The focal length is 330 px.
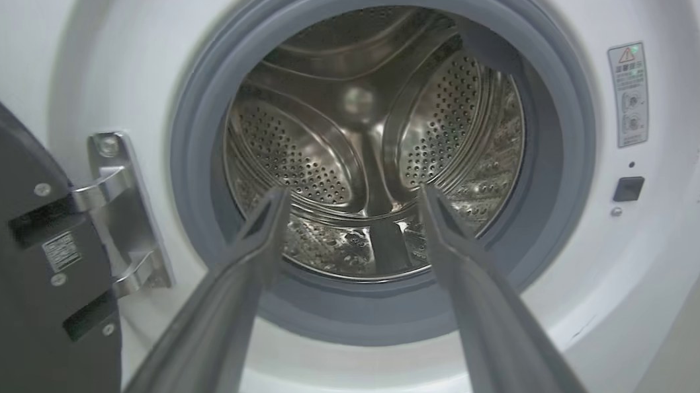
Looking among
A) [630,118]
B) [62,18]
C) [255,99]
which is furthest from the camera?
[255,99]

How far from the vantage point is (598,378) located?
1.208 ft

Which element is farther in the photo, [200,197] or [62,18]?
[200,197]

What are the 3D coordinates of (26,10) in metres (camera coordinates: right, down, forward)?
(-0.190, -0.109, 0.180)

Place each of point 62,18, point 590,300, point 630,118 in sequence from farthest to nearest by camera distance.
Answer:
point 590,300 > point 630,118 > point 62,18

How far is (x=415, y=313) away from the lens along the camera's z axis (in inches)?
13.65

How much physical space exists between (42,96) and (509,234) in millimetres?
396

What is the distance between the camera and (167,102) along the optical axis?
0.747 feet

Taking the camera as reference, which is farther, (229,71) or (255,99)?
(255,99)

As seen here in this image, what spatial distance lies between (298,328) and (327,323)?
0.029m

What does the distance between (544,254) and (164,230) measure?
0.334 metres

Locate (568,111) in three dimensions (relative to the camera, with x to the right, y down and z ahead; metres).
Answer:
(0.163, -0.063, 0.234)

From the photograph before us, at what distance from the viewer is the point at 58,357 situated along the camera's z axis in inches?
8.33

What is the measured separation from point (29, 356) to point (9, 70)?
6.88 inches

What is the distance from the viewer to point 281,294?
32.4 centimetres

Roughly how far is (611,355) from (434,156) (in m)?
0.423

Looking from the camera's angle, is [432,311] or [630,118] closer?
[630,118]

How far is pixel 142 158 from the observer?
0.247 meters

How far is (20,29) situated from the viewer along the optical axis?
185mm

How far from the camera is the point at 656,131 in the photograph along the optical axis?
9.66 inches

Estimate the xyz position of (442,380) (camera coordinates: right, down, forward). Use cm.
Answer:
(10.4, 20.7, 37.5)

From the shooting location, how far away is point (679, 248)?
279 millimetres

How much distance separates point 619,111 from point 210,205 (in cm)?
32.9
